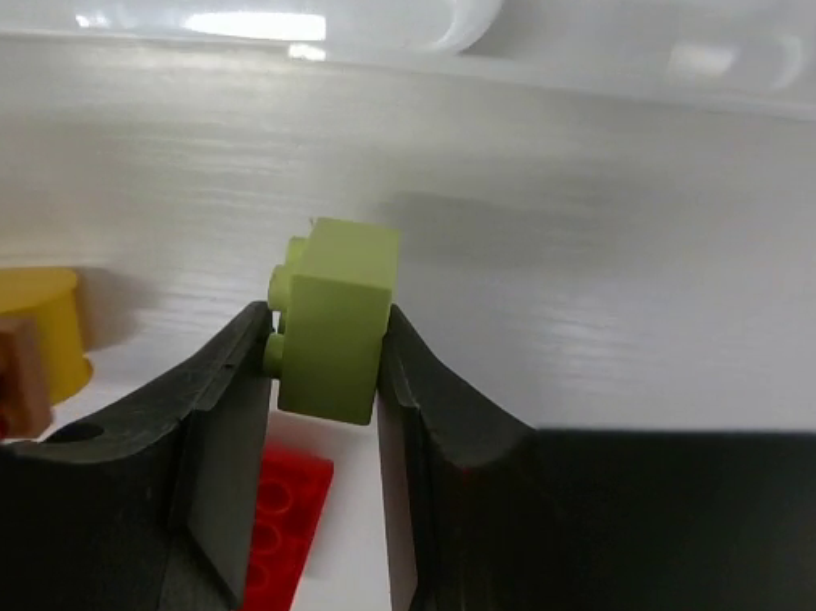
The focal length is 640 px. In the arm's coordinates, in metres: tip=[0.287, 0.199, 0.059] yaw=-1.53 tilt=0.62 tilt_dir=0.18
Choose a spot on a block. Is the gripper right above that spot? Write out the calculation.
Block: pixel (295, 479)
Spot straight below the gripper: (323, 318)
Offset right in the picture: about -0.013 m
Offset up in the picture: about -0.062 m
Picture right, in the arm's axes = (cos(yaw), sin(yaw)) = (cos(-1.53), sin(-1.53)) = (0.041, -0.999)
Picture up, in the arm's axes = (-sin(yaw), cos(yaw)) = (0.999, 0.041)
Move = offset right * picture right + offset up * picture up = -0.013 * (0.041, -0.999) + (-0.062) * (0.999, 0.041) = (-0.062, 0.010) m
Target = tip + move = (0.287, 0.199) + (-0.062, 0.010) = (0.225, 0.209) m
Length of the move = sqrt((-0.062)^2 + 0.010^2) = 0.063 m
Lined up (within 0.02 m)? 0.063 >= 0.02, so no
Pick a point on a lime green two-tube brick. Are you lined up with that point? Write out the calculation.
Lime green two-tube brick: pixel (331, 290)
Spot straight below the gripper: (323, 318)
Offset right in the picture: about 0.005 m
Offset up in the picture: about 0.015 m
Picture right, in the arm's axes = (cos(yaw), sin(yaw)) = (cos(-1.53), sin(-1.53)) = (0.041, -0.999)
Picture up, in the arm's axes = (-sin(yaw), cos(yaw)) = (0.999, 0.041)
Move = offset right * picture right + offset up * picture up = 0.005 * (0.041, -0.999) + 0.015 * (0.999, 0.041) = (0.015, -0.004) m
Target = tip + move = (0.287, 0.199) + (0.015, -0.004) = (0.302, 0.195) m
Length of the move = sqrt(0.015^2 + (-0.004)^2) = 0.016 m
Lined up (within 0.02 m)? 0.016 < 0.02, so yes
